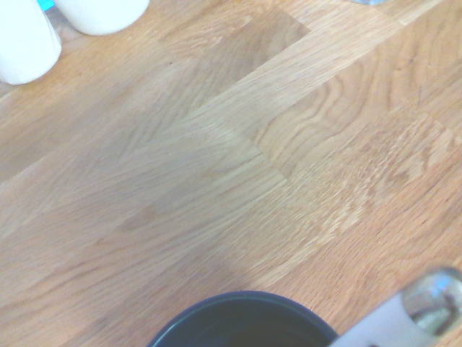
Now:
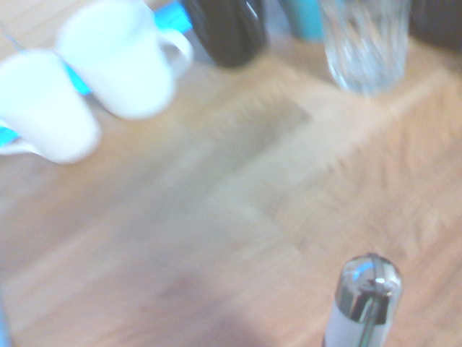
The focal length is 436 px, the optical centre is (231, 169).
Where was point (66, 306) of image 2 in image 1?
[13, 238]
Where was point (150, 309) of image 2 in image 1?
[110, 243]
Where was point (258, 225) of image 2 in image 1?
[240, 150]
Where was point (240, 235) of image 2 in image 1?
[217, 161]
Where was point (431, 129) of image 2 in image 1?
[447, 41]
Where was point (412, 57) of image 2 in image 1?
out of view
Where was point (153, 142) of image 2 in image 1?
[122, 59]
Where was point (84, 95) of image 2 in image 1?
[47, 10]
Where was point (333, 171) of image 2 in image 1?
[329, 90]
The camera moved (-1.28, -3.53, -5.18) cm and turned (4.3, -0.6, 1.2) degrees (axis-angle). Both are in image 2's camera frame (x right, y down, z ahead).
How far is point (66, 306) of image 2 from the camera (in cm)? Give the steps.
Match in image 1: (13, 238)
Lens distortion: small
Without the rotation = (13, 238) rotated by (-4.3, 0.6, -1.2) degrees = (17, 276)
Disparity in x = 17 − 66 = -49 px
Pixels from centre = 17 − 231 = -214 px
Depth = (focal length × move right − pixels from centre × move ahead) ÷ disparity = (436 × (-1.28) − (-214) × (-5.18)) ÷ (-49) = (-558.08 − 1108.52) ÷ (-49) = -1666.6 ÷ (-49) = 34.0 cm
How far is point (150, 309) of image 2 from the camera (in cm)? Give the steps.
Match in image 1: (110, 243)
Lens distortion: small
Without the rotation = (110, 243) rotated by (-4.3, 0.6, -1.2) degrees = (115, 279)
Disparity in x = 115 − 150 = -35 px
Pixels from centre = 115 − 231 = -116 px
Depth = (focal length × move right − pixels from centre × move ahead) ÷ disparity = (436 × (-1.28) − (-116) × (-5.18)) ÷ (-35) = (-558.08 − 600.88) ÷ (-35) = -1158.96 ÷ (-35) = 33.1 cm
